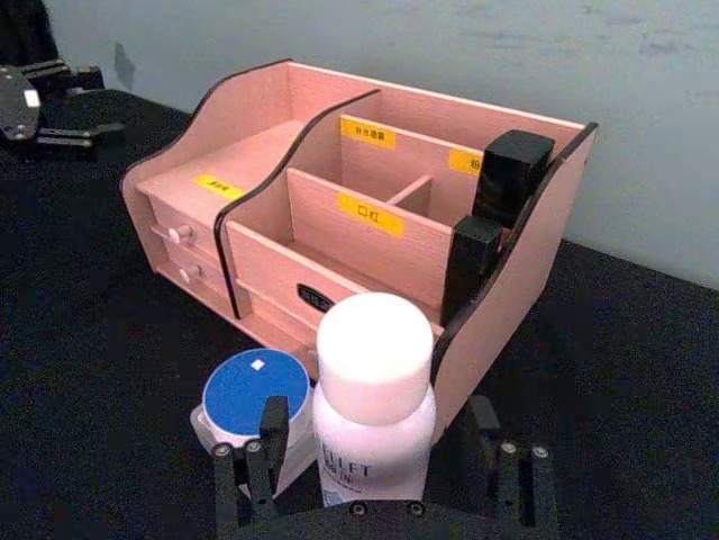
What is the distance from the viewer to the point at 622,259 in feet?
1.274

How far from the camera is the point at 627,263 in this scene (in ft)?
1.260

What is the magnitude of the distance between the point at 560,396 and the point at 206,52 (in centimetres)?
60.3

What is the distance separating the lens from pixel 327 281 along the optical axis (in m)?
0.240

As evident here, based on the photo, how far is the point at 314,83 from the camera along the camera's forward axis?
398 millimetres

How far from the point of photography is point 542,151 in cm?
22.5

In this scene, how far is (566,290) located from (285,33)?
411 mm

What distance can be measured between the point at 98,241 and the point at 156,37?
0.399 m

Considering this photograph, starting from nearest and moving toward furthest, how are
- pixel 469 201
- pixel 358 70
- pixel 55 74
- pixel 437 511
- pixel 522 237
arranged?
pixel 437 511, pixel 522 237, pixel 469 201, pixel 55 74, pixel 358 70

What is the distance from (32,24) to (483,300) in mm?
992

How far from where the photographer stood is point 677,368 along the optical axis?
297 mm

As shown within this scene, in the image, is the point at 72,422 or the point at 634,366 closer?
the point at 72,422

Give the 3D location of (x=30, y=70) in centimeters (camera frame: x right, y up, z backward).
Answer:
(-26.6, 16.3, -35.8)

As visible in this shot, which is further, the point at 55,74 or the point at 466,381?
the point at 55,74

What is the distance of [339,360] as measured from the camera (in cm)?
12.5

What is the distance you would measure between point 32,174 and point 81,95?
0.325 meters

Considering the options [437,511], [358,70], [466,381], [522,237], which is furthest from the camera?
[358,70]

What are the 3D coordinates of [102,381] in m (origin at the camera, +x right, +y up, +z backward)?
(-0.169, -0.074, -0.292)

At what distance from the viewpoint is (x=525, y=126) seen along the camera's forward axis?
29.8 centimetres

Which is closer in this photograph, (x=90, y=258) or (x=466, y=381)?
(x=466, y=381)

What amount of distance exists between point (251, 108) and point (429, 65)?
0.175 metres

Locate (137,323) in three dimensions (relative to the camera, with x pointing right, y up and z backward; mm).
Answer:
(-166, -40, -334)

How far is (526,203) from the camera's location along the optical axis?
0.226m
